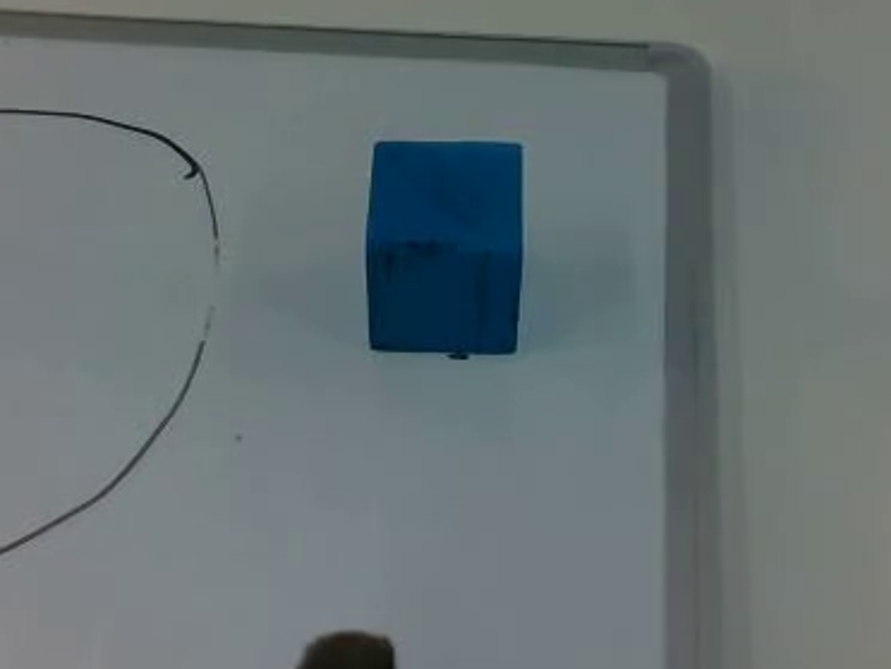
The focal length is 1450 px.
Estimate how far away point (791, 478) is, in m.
0.453
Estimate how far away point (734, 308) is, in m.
0.500
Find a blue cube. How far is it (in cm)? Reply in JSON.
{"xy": [446, 243], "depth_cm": 44.6}
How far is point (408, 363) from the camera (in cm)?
48.1
